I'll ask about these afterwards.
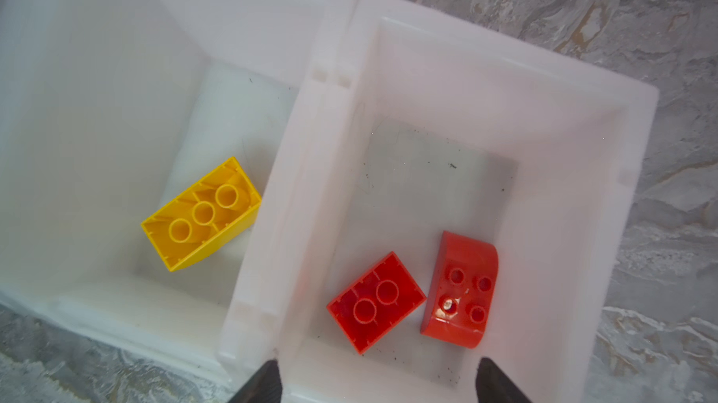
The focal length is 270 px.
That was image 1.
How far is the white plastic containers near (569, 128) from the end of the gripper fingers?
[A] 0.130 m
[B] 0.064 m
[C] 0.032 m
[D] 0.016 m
[A] 0.130 m

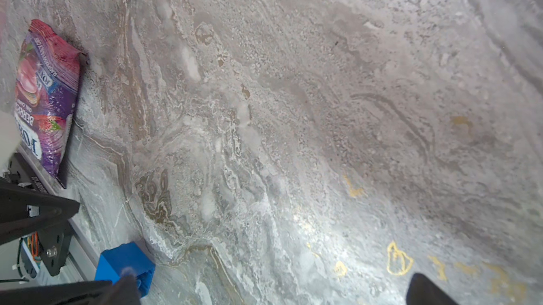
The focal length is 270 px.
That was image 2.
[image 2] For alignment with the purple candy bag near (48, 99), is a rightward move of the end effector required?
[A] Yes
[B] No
[B] No

